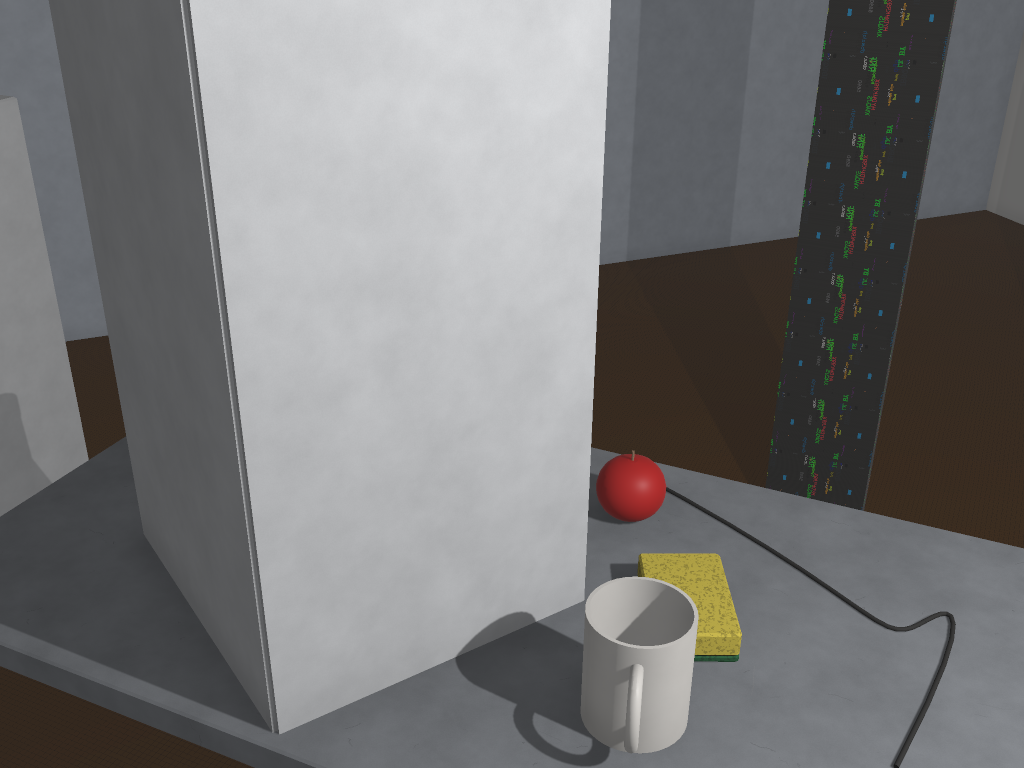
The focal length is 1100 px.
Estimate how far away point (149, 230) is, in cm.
76.5
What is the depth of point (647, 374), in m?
3.256
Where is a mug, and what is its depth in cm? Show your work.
Pixel: (636, 666)
Endpoints: (634, 752), (643, 577)
Size in pixels = √((643 - 634)² + (752 - 577)²) = 175 px
Physical size ≈ 13.5 cm
Depth = focal length × physical size / size in pixels = 1100 × 13.5 / 175 = 84.9 cm
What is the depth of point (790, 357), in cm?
242.5
